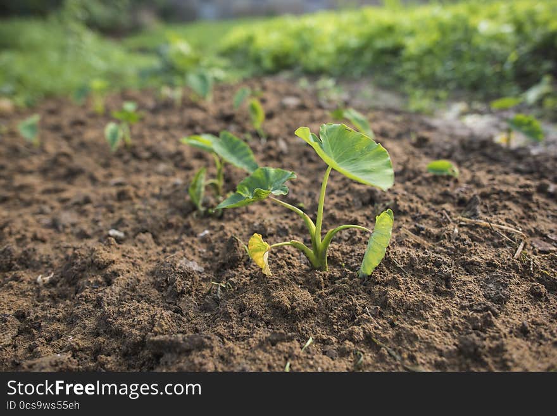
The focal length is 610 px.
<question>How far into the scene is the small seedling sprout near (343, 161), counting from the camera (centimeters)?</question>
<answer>around 70.5 centimeters</answer>
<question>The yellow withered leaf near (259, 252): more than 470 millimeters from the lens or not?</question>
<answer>yes</answer>
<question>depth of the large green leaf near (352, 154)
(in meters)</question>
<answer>around 0.708 meters</answer>
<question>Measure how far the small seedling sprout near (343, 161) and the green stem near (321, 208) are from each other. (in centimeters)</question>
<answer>around 7.2 centimeters</answer>
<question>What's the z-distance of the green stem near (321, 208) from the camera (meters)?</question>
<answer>around 0.747 meters</answer>
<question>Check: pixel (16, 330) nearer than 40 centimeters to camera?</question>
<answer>no</answer>
